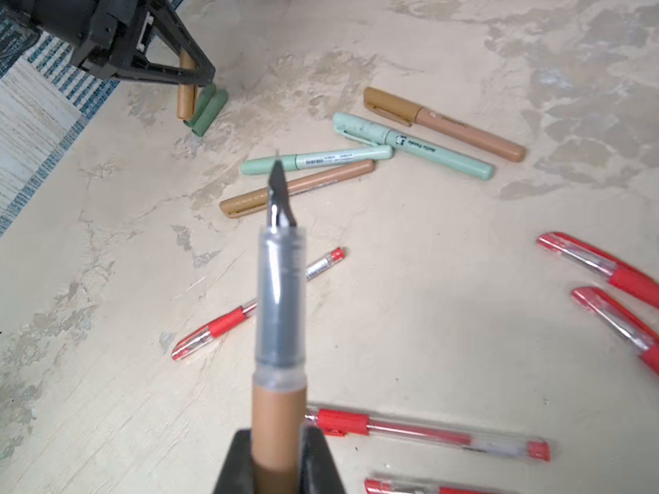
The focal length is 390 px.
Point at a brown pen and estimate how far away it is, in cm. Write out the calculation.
Location: (394, 108)
Edges: (363, 96), (524, 157)
Size in the image = sqrt((524 - 363)**2 + (157 - 96)**2) = 172 px
Real size ~ 13.3 cm
Depth = focal length * real size / size in the image = 390 * 13.3 / 172 = 30.2 cm
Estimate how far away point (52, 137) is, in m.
0.626
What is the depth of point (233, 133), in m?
0.416
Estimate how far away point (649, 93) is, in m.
0.242
